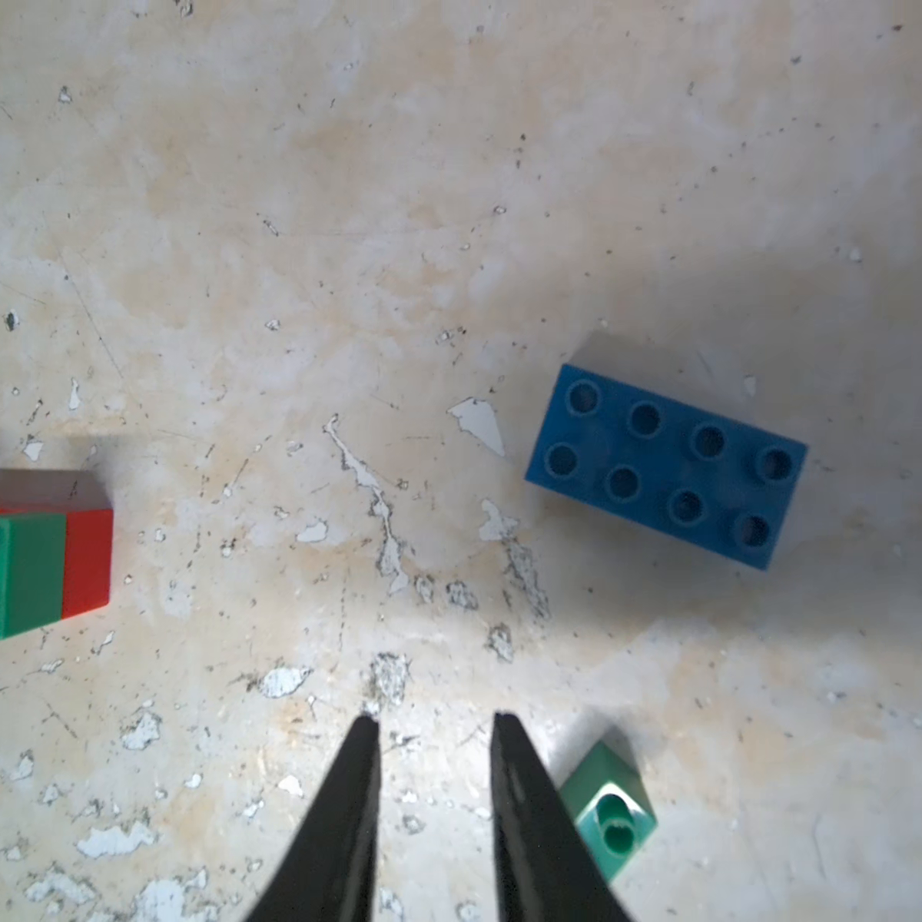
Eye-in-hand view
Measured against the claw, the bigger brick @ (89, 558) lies left.
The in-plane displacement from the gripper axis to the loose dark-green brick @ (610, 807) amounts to 48 mm to the right and 49 mm down.
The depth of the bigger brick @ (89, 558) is 169 mm.
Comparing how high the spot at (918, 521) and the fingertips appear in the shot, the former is higher.
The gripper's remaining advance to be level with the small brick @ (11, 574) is 50 mm.
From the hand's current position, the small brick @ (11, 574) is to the left.
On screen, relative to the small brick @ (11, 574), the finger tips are lower.
